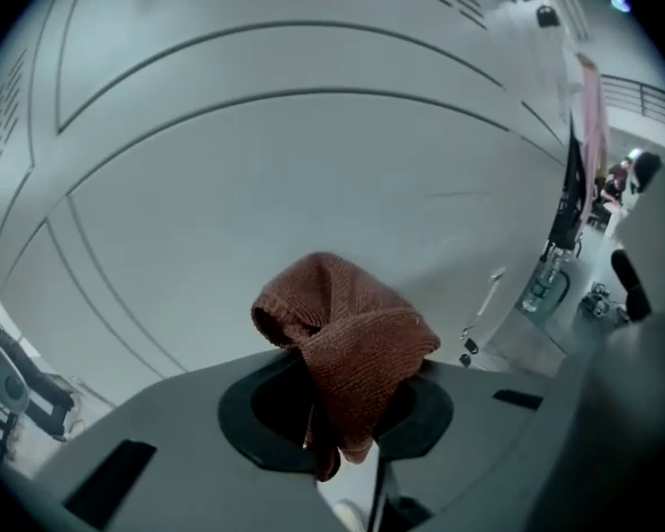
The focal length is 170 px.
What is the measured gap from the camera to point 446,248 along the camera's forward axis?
11.0 centimetres

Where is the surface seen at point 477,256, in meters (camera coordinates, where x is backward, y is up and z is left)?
(-0.122, 0.007, -0.124)

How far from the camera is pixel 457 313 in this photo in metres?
0.165

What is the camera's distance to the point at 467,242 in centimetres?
11.1

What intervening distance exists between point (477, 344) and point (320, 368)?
0.279m

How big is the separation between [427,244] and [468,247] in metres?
0.043

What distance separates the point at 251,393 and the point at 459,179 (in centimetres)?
15.6

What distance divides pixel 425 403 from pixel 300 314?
7.0 centimetres

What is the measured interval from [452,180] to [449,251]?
0.049 m

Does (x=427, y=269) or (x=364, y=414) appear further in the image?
(x=427, y=269)

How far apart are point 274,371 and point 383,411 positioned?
0.194 ft

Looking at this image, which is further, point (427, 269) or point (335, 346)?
point (427, 269)

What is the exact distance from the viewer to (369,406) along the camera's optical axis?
7.2 cm

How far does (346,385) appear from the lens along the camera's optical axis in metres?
0.075

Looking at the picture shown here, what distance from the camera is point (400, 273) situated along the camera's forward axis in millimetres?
114

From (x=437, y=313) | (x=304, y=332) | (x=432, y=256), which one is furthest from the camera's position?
(x=437, y=313)

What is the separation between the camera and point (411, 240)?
10.3 cm

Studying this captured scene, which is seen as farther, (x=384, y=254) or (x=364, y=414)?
(x=384, y=254)

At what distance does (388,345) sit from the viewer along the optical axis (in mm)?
79

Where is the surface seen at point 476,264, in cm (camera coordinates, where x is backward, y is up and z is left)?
(-12.8, 0.1, -12.7)

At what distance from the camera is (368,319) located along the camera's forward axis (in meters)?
0.083

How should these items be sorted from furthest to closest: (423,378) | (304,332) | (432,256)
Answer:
(432,256) → (304,332) → (423,378)

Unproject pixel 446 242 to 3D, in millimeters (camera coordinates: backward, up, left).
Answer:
(-108, 16, -80)
